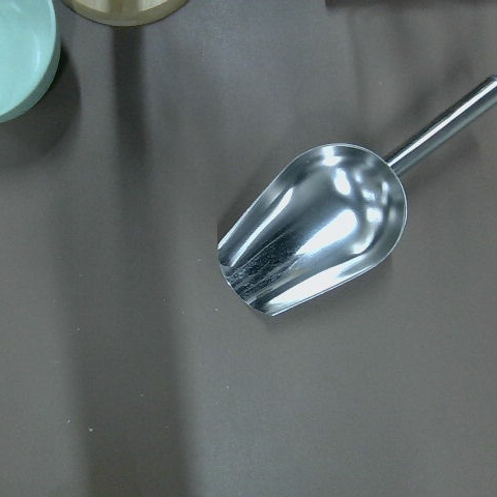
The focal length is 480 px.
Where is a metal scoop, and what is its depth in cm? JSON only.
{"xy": [328, 220], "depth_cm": 35.7}
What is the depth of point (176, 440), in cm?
38.9
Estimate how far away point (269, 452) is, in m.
0.385
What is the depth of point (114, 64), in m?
0.393
